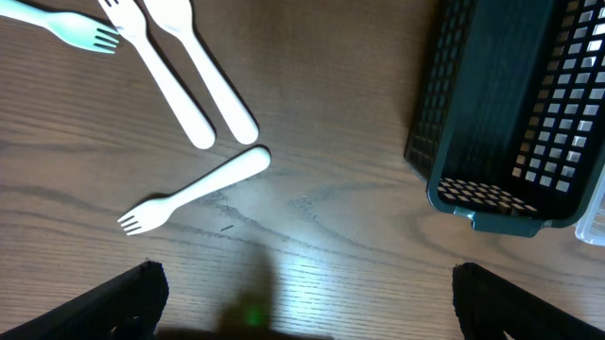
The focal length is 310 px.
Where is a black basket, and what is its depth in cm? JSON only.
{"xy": [505, 152], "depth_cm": 30.2}
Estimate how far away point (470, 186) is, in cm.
28.1
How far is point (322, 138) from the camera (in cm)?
29.1
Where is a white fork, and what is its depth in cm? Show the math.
Position in the image: (149, 213)
Edge pixels: (124, 228), (270, 155)
Size in the image = sqrt((270 - 124)**2 + (228 - 155)**2) = 163 px
Real size ~ 15.9 cm
Distance from the camera = focal length * real size / size in the image = 310 * 15.9 / 163 = 30.2 cm
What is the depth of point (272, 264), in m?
0.32
